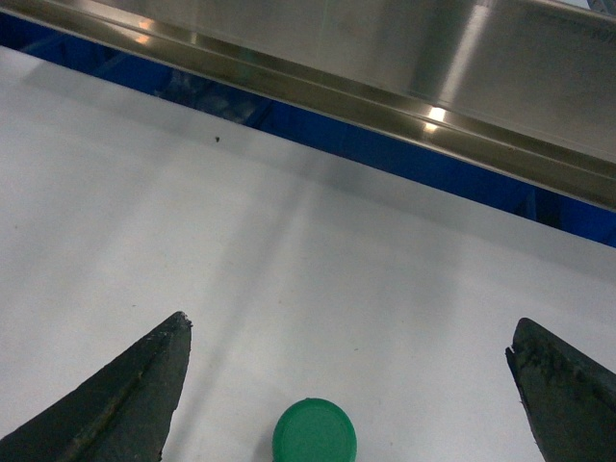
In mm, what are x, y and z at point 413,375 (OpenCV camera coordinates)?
(67, 92, 261)

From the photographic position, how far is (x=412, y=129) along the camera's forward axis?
269 mm

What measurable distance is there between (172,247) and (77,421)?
239mm

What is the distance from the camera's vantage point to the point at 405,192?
341 mm

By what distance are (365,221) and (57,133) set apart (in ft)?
0.909

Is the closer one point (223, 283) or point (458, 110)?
point (458, 110)

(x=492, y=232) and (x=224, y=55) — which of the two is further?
(x=492, y=232)

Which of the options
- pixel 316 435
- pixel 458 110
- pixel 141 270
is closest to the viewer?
pixel 316 435

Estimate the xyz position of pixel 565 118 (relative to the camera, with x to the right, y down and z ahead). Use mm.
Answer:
(149, -72, 230)

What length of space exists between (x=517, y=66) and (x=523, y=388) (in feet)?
0.621

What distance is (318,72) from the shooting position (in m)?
0.264

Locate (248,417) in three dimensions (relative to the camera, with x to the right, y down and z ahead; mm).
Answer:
(-40, 109, 237)

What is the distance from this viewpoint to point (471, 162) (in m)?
0.259

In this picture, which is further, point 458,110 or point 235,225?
point 235,225

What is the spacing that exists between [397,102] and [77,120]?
0.281m

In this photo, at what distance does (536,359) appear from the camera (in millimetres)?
89

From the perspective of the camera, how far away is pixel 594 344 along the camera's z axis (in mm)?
286

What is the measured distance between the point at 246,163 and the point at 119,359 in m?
0.279

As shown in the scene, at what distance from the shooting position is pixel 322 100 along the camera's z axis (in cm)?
27.4

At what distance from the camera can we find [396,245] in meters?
0.312

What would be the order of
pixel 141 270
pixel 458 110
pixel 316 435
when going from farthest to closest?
pixel 141 270 > pixel 458 110 > pixel 316 435

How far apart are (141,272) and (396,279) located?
0.187m

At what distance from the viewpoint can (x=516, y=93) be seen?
0.228 meters
